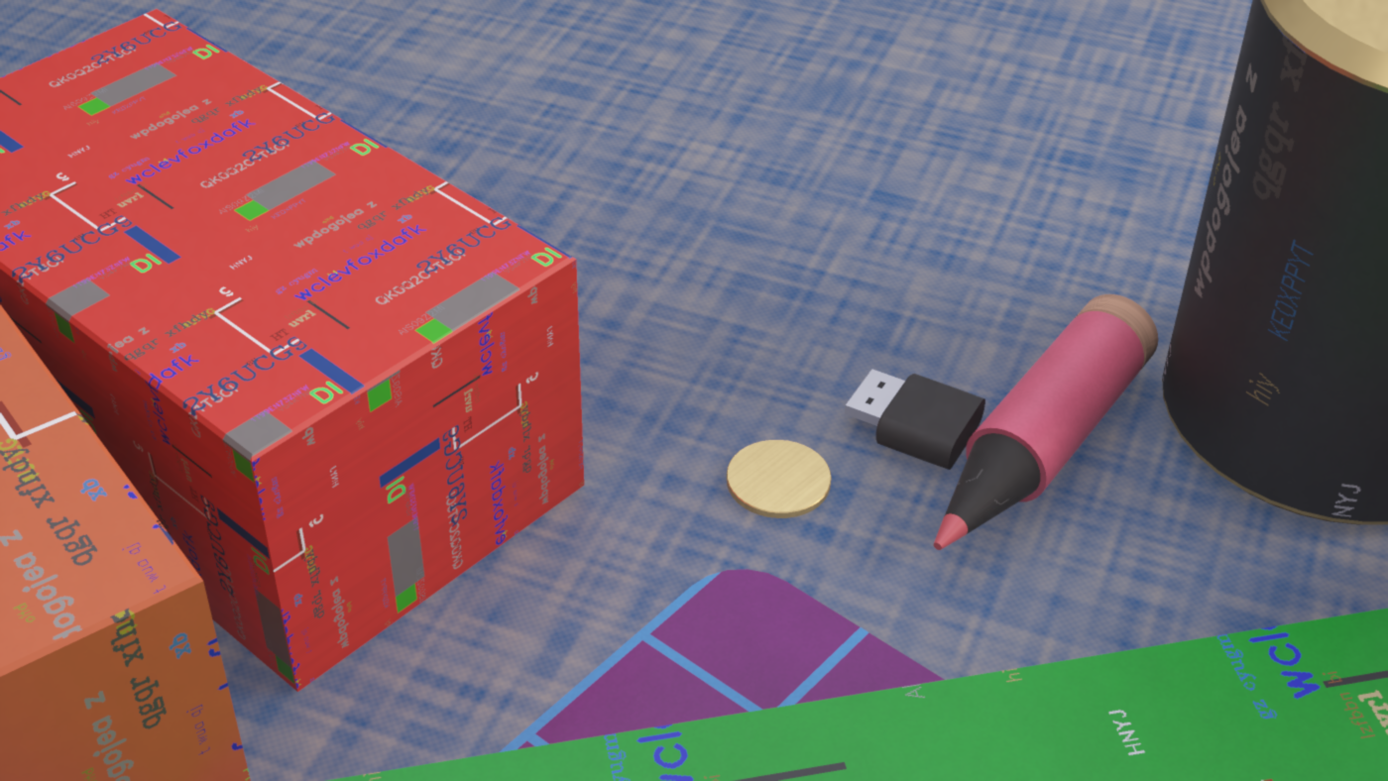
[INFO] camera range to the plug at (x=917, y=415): 0.406 m
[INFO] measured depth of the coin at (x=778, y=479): 0.400 m
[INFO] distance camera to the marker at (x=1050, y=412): 0.393 m
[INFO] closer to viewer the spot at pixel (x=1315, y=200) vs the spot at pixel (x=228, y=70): the spot at pixel (x=1315, y=200)
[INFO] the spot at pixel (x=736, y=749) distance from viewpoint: 0.315 m
